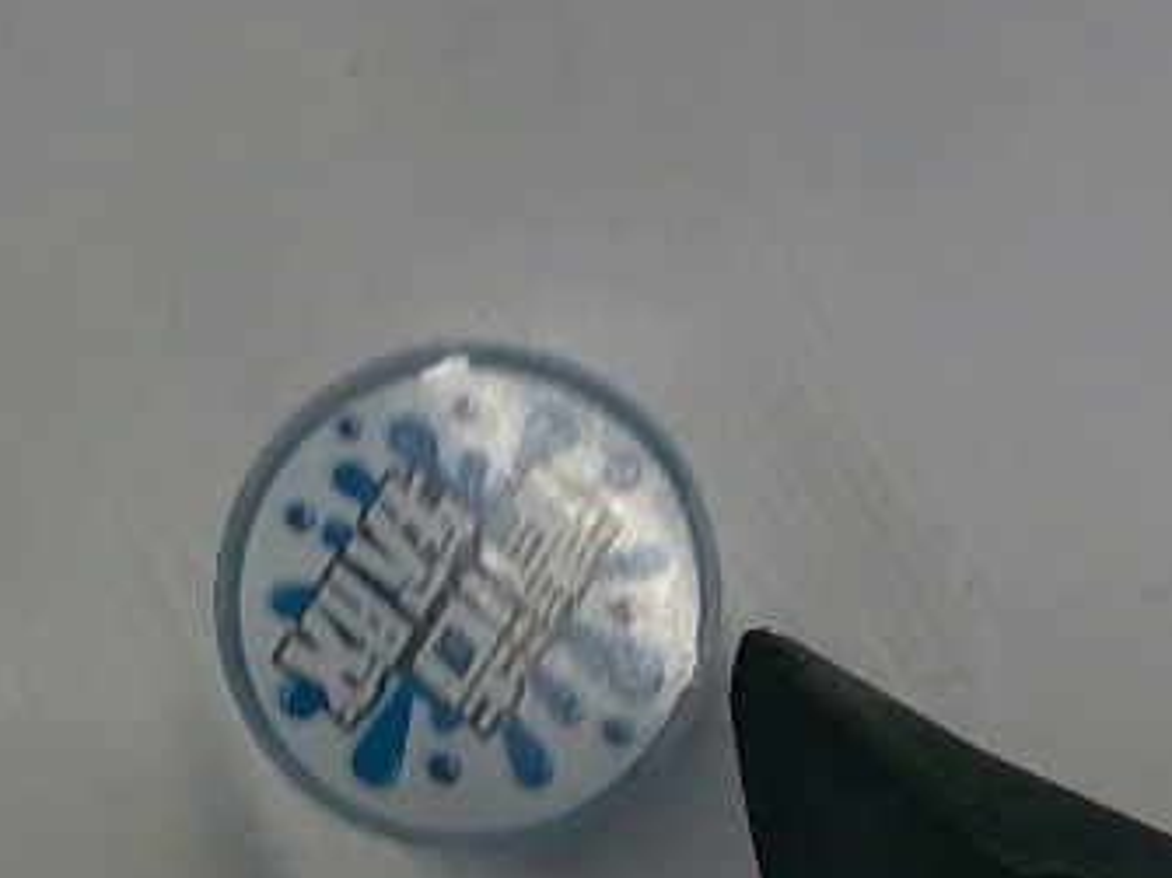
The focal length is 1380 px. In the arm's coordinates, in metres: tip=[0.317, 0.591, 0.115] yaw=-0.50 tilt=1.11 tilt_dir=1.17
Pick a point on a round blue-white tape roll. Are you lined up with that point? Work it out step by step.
Round blue-white tape roll: at (470, 582)
Spot straight below the gripper: (373, 680)
Offset right in the picture ≈ 0.013 m
Offset up in the picture ≈ 0.013 m
Picture right, in the arm's axes = (cos(yaw), sin(yaw)) = (cos(-0.50), sin(-0.50)) = (0.878, -0.479)
Picture up, in the arm's axes = (-sin(yaw), cos(yaw)) = (0.479, 0.878)
Move = offset right × picture right + offset up × picture up = 0.013 × (0.878, -0.479) + 0.013 × (0.479, 0.878) = (0.018, 0.005) m
Goal = tip + move = (0.317, 0.591) + (0.018, 0.005) = (0.335, 0.596) m
Distance to move = √(0.018² + 0.005²) = 0.019 m
Lined up (within 0.02 m)? 0.019 < 0.02, so yes
